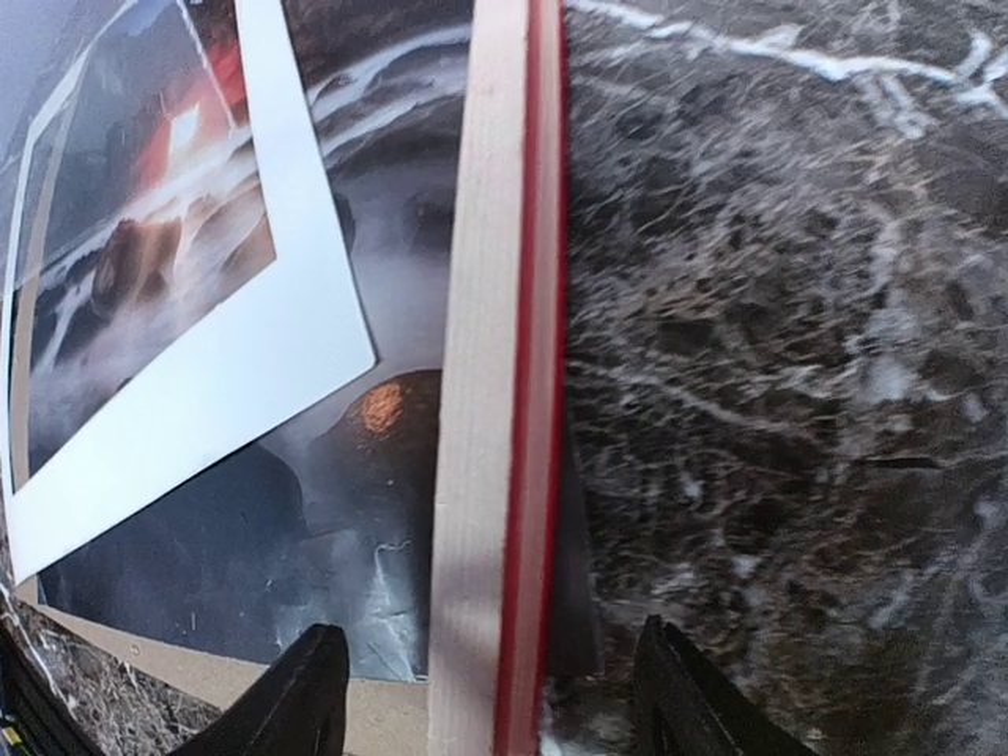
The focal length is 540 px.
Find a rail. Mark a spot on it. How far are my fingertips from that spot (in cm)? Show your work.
Where the fingertips would meet: at (491, 653), depth ≈ 9.4 cm
Rail: at (496, 315), depth ≈ 11.6 cm
Ahead = object depth - fingertip depth = 11.6 - 9.4 = 2.2 cm
Right of the fingertips ≈ 0.1 cm
Down from the fingertips ≈ -6.6 cm
Total distance = √(ahead² + right² + down²) = √(2.2² + 0.1² + (-6.6)²) = 7.0 cm
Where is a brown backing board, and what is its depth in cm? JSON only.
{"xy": [237, 670], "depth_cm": 14.7}
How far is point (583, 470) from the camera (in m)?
0.120
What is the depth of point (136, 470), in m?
0.177
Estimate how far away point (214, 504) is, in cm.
15.6
